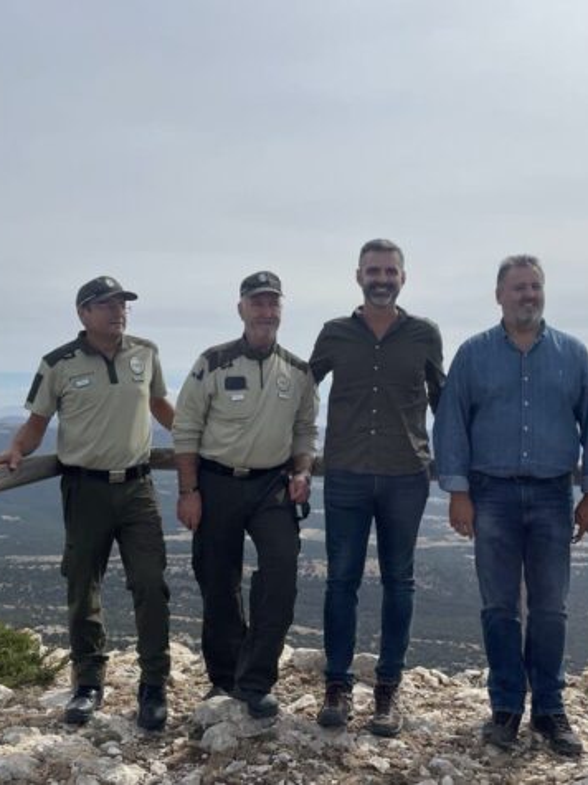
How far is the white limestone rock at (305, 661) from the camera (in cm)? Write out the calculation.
Opposite edges: (289, 661), (325, 661)
Actual size ~ 27.6 cm
Size in pixels = 325 - 289 = 36 px
Focal length ~ 870 px
Depth = focal length * actual size / size in pixels = 870 * 27.6 / 36 = 667.0 cm
